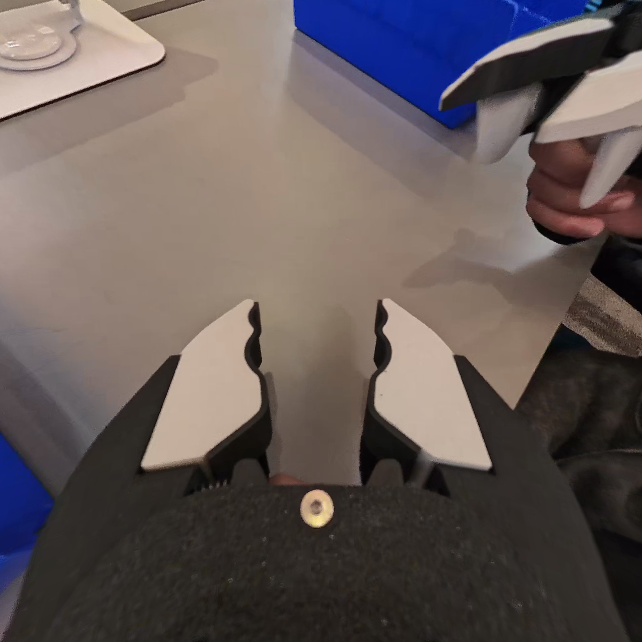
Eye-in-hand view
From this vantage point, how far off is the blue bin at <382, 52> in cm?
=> about 30.6 centimetres
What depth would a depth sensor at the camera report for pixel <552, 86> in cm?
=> about 15.2 centimetres
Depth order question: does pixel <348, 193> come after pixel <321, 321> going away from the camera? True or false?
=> true
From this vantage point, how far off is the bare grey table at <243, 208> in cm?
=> about 23.6 centimetres
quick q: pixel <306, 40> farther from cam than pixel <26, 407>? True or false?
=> true
